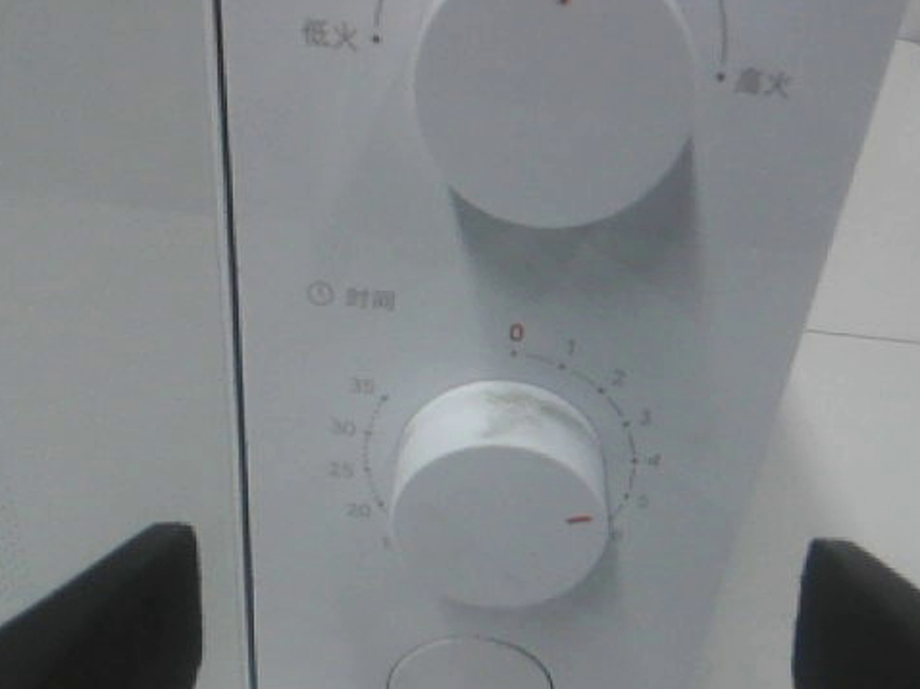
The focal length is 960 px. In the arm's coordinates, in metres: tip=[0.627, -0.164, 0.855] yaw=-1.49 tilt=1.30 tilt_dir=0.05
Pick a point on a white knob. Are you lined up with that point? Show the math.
White knob: at (499, 507)
Where the gripper would land if lowered vertically: below the picture
Offset right in the picture ≈ 0.001 m
Offset up in the picture ≈ 0.032 m
Picture right, in the arm's axes = (cos(yaw), sin(yaw)) = (cos(-1.49), sin(-1.49)) = (0.081, -0.997)
Picture up, in the arm's axes = (-sin(yaw), cos(yaw)) = (0.997, 0.081)
Move = offset right · picture right + offset up · picture up = 0.001 · (0.081, -0.997) + 0.032 · (0.997, 0.081) = (0.032, 0.002) m
New position = tip + move = (0.627, -0.164) + (0.032, 0.002) = (0.659, -0.162) m
Distance to move = √(0.032² + 0.002²) = 0.032 m
Lined up (within 0.02 m)? 0.032 ≥ 0.02, so no
